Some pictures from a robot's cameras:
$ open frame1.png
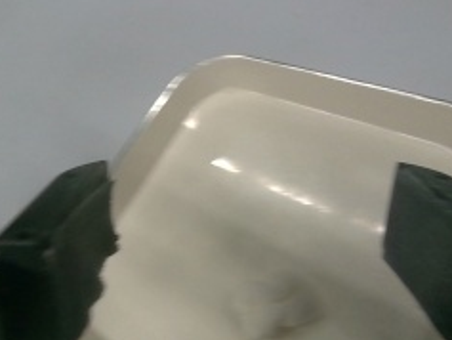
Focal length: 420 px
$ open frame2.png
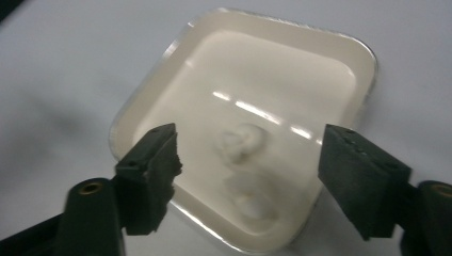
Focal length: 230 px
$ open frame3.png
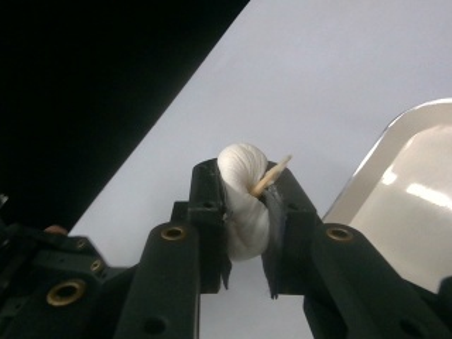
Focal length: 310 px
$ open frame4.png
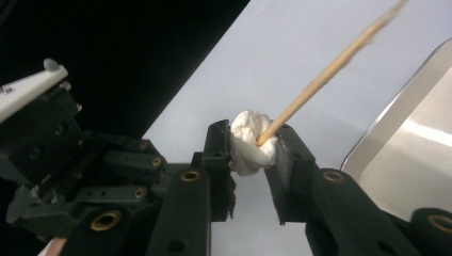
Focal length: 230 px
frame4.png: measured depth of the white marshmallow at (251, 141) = 97 mm
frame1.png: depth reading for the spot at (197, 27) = 261 mm
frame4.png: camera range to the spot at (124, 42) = 648 mm
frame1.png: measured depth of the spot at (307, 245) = 169 mm
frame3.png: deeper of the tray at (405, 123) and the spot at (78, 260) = the tray at (405, 123)
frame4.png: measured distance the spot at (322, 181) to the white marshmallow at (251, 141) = 35 mm
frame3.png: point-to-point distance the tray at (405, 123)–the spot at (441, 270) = 95 mm
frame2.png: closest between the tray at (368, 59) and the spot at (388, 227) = the spot at (388, 227)
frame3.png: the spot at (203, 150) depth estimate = 357 mm
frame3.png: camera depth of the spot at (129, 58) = 705 mm
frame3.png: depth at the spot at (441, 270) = 169 mm
